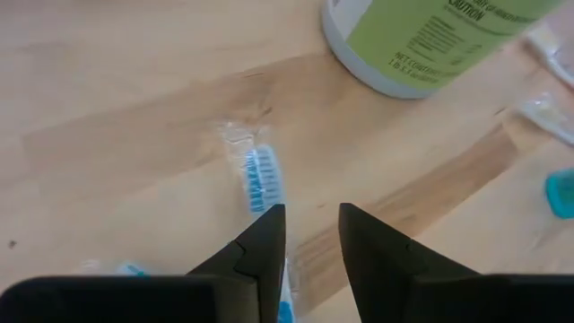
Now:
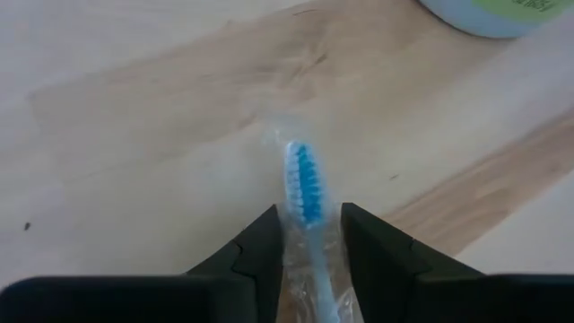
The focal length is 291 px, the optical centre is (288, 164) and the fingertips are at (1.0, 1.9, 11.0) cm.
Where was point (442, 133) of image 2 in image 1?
[366, 169]
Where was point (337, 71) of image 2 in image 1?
[281, 120]
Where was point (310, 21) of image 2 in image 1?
[258, 82]
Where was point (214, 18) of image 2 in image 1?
[182, 78]
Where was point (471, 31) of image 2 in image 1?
[386, 93]
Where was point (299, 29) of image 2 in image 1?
[248, 88]
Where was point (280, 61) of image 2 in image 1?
[233, 112]
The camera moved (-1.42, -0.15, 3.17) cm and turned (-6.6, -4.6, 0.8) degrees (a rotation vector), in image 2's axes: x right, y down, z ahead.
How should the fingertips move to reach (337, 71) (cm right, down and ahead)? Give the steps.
Match in image 1: (281, 120)
Lens distortion: small
Corrected for the turn = (281, 120) rotated by (6.6, 4.6, -0.8) degrees = (304, 85)
Disparity in x = 304 - 337 = -33 px
Pixels from centre = 304 - 288 = 16 px
Depth = (focal length * move right - pixels from centre * move ahead) / disparity = (291 * (-1.42) - 16 * 3.17) / (-33) = (-413.22 - 50.72) / (-33) = -463.94 / (-33) = 14.1 cm
Right of the camera = (x - centre x) * depth / focal length = (337 - 288) * 14.1 / 291 = 2.4 cm
Down from the camera = (y - centre y) * depth / focal length = (71 - 164) * 14.1 / 291 = -4.5 cm
Offset = (right, down, depth) - fingertips = (2.4, -4.5, 14.1) - (1.0, 1.9, 11.0) = (1.4, -6.4, 3.1) cm
Would the fingertips close on that exact spot? no
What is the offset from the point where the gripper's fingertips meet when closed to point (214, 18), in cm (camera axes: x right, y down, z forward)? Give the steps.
Match in image 1: (182, 78)
Lens distortion: small
Corrected for the turn = (182, 78) rotated by (6.6, 4.6, -0.8) degrees = (203, 44)
Disparity in y = 44 - 18 = 26 px
Pixels from centre = 44 - 164 = -120 px
Depth = (focal length * move down - pixels from centre * move ahead) / disparity = (291 * (-0.15) - (-120) * 3.17) / 26 = (-43.65 - (-380.4)) / 26 = 336.75 / 26 = 13.0 cm
Right of the camera = (x - centre x) * depth / focal length = (214 - 288) * 13.0 / 291 = -3.3 cm
Down from the camera = (y - centre y) * depth / focal length = (18 - 164) * 13.0 / 291 = -6.5 cm
Offset = (right, down, depth) - fingertips = (-3.3, -6.5, 13.0) - (1.0, 1.9, 11.0) = (-4.3, -8.4, 2.0) cm
Would the fingertips close on that exact spot? no
